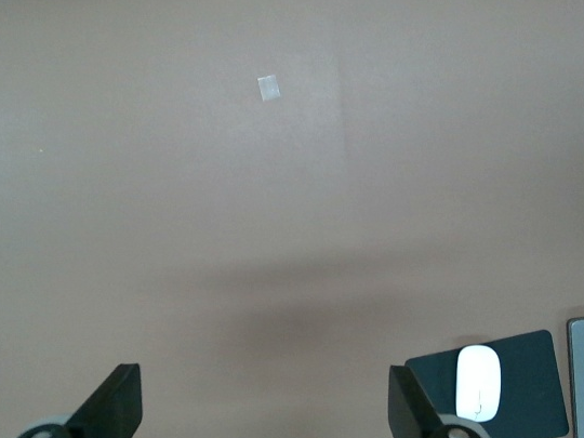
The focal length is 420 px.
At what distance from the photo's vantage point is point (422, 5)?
531 millimetres

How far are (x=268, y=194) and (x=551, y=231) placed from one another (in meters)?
0.38

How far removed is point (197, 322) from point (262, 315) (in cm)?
9.4

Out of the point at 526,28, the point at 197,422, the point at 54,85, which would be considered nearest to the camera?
the point at 526,28

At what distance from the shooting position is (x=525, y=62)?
1.751 feet

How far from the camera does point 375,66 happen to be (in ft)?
1.78

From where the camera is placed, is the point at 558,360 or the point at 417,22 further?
the point at 558,360

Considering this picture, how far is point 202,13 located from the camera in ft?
1.79

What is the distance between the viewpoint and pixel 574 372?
575 millimetres

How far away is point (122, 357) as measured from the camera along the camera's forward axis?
61.0cm

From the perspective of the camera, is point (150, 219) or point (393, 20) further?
point (150, 219)

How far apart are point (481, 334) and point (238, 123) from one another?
0.44 meters

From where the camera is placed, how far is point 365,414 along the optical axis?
603 millimetres

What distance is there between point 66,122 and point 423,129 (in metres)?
0.48

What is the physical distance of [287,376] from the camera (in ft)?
1.98

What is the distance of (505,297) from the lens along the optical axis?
57.3 centimetres

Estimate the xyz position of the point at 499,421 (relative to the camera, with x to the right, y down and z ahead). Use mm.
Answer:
(294, 288, 592)

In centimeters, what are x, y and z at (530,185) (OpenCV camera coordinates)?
(31.7, -4.5, 55.3)

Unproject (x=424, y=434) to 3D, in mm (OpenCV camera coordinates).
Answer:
(36, 58, 112)

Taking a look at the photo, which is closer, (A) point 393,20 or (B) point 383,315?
(A) point 393,20

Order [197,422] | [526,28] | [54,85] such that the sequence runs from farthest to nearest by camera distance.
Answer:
[197,422] → [54,85] → [526,28]

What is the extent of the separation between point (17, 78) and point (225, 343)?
46.5cm

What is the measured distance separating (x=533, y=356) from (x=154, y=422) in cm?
55.4
